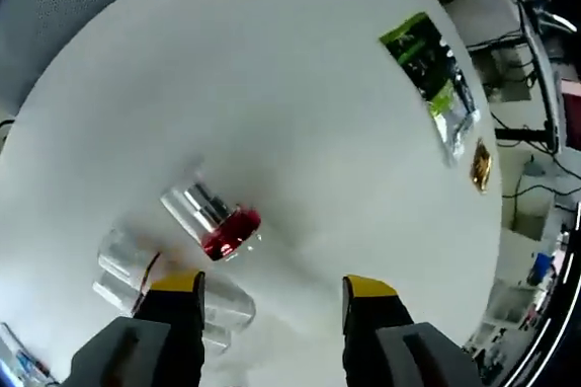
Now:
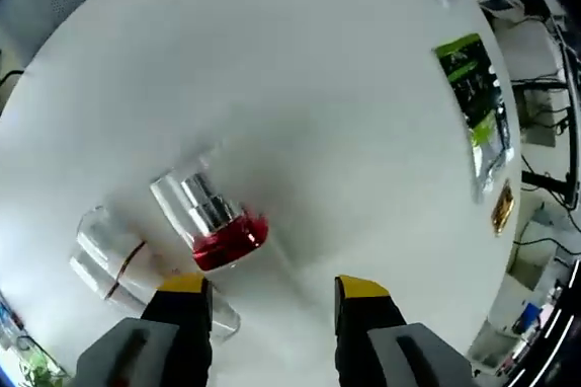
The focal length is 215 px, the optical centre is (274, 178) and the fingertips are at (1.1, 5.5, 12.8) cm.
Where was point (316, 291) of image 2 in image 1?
[315, 267]
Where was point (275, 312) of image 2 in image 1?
[283, 293]
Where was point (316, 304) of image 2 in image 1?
[319, 280]
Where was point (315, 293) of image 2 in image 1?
[315, 269]
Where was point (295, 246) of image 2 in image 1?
[288, 229]
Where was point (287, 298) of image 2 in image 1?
[292, 278]
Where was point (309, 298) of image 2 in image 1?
[311, 275]
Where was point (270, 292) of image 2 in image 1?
[275, 274]
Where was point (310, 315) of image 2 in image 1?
[315, 292]
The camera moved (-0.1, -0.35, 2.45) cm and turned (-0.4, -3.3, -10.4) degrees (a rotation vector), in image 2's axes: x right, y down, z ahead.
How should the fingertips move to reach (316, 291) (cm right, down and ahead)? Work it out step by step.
Match in image 1: (315, 267)
Lens distortion: too large to triangulate
Estimated depth ~ 13.8 cm
Right of the camera ~ 3.0 cm
Down from the camera ~ 8.2 cm
From the fingertips = (right, down, depth) - fingertips = (3.0, 8.2, 13.8) - (1.1, 5.5, 12.8) = (1.9, 2.7, 1.0) cm
Would closing now pinch that exact spot? no
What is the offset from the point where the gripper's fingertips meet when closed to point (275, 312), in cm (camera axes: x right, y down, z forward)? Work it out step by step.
Match in image 1: (283, 293)
Lens distortion: too large to triangulate
Estimated depth ~ 13.9 cm
Right of the camera ~ 0.1 cm
Down from the camera ~ 10.1 cm
From the fingertips = (right, down, depth) - fingertips = (0.1, 10.1, 13.9) - (1.1, 5.5, 12.8) = (-1.0, 4.6, 1.1) cm
Would closing now pinch that exact spot? no
